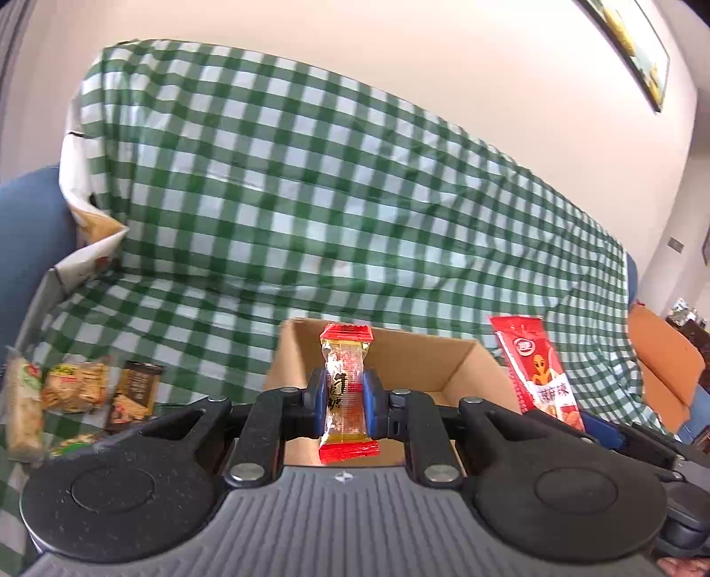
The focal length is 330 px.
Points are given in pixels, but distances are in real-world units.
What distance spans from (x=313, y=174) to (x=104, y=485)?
1.791 ft

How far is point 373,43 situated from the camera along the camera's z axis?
0.57m

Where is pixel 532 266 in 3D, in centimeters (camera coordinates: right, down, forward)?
(48.2, -7.8, 75.4)

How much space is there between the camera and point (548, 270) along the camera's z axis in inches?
30.74

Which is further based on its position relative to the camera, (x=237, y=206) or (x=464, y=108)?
(x=464, y=108)

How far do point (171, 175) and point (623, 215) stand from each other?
1622 millimetres

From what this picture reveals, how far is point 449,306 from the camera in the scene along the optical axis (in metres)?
0.69

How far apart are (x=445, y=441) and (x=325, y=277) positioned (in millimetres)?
505

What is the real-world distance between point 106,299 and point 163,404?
0.703ft

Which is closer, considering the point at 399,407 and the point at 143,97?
the point at 399,407

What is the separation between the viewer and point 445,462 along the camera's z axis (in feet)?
0.21

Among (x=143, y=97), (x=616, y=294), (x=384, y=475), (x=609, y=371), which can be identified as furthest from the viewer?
(x=616, y=294)

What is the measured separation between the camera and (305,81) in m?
0.48

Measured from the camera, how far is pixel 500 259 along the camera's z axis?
0.71 m

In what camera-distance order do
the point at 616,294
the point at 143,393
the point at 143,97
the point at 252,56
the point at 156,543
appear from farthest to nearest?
the point at 616,294 → the point at 252,56 → the point at 143,97 → the point at 143,393 → the point at 156,543

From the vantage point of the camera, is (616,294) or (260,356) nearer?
(260,356)

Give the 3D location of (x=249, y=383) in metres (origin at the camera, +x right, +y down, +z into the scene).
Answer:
(-0.125, 0.111, 0.404)

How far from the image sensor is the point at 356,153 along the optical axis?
0.54 metres

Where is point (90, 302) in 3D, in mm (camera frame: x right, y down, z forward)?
(-376, 7, 380)

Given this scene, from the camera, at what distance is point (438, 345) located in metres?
0.43

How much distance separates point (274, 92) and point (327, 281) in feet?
1.14

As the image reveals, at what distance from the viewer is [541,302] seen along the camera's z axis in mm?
769

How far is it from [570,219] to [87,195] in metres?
1.14
